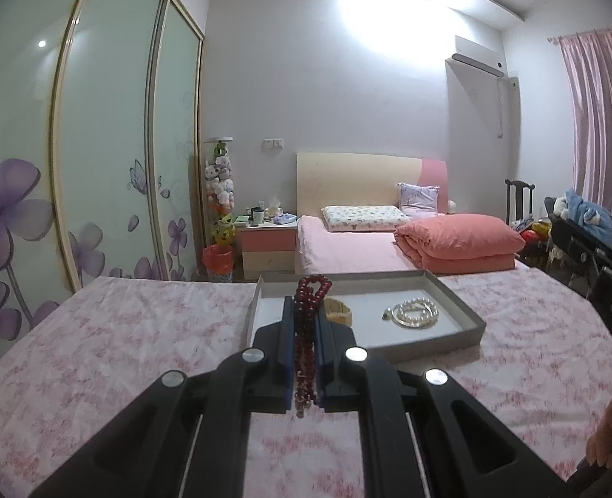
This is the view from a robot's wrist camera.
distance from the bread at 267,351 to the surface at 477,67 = Can't see any bread
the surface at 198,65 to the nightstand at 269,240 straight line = 1.77 m
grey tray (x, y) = 462,304
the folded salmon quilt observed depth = 1.20 m
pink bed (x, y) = 347,253
